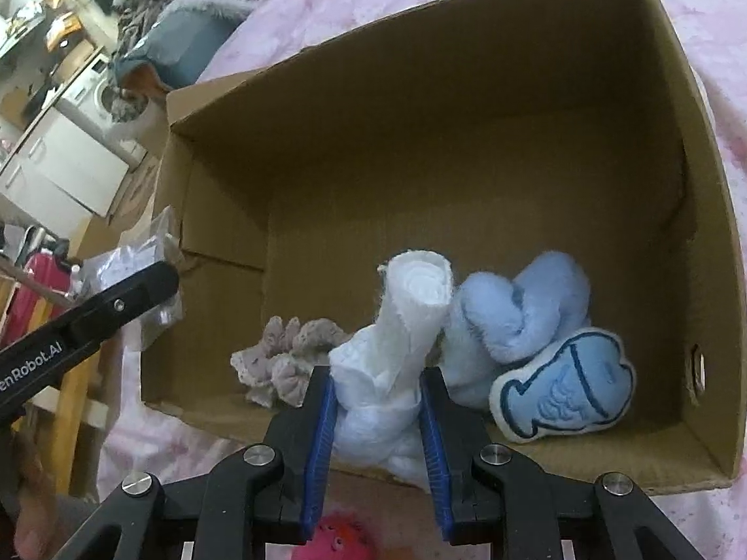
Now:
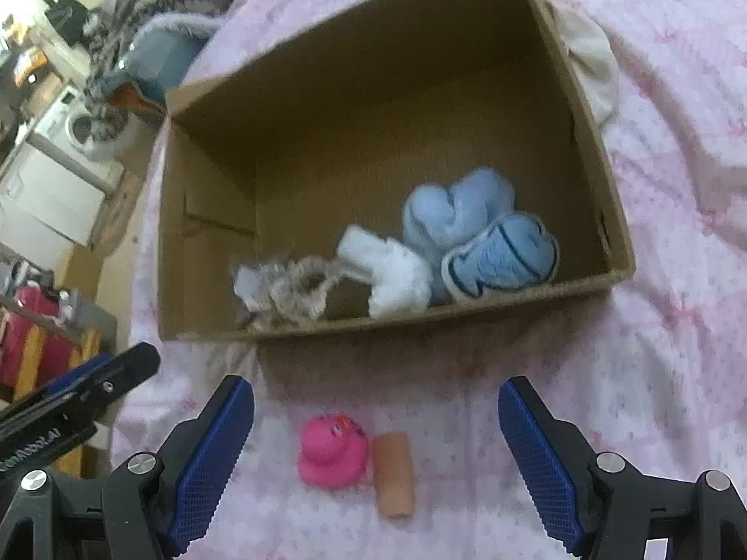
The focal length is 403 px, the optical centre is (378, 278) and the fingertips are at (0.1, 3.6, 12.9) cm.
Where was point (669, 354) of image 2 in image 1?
[724, 513]
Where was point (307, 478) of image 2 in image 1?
out of view
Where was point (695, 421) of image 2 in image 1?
out of view
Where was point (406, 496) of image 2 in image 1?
out of view
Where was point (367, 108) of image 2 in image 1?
[412, 138]
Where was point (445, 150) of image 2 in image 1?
[505, 210]
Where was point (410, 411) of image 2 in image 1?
[423, 528]
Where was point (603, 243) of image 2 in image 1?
[686, 380]
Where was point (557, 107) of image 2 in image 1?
[659, 179]
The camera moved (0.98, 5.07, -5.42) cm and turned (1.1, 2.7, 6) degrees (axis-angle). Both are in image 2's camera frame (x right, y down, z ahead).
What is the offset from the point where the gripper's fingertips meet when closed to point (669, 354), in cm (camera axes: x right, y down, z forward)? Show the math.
Match in image 1: (724, 513)
Lens distortion: too large to triangulate
Depth by eye ≈ 16.6 cm
Right of the camera ≈ 15.0 cm
Down from the camera ≈ 3.9 cm
Offset = (right, down, depth) - fingertips = (15.0, 3.9, 16.6) - (0.1, 3.6, 12.9) = (14.9, 0.3, 3.7) cm
Between the fingers? no
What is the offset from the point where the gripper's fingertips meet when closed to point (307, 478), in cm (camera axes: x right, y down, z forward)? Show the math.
Match in image 1: out of view, so can't triangulate
Depth by eye ≈ 22.5 cm
Right of the camera ≈ -4.4 cm
Down from the camera ≈ 12.3 cm
Offset = (right, down, depth) - fingertips = (-4.4, 12.3, 22.5) - (0.1, 3.6, 12.9) = (-4.5, 8.7, 9.6) cm
Between the fingers? no
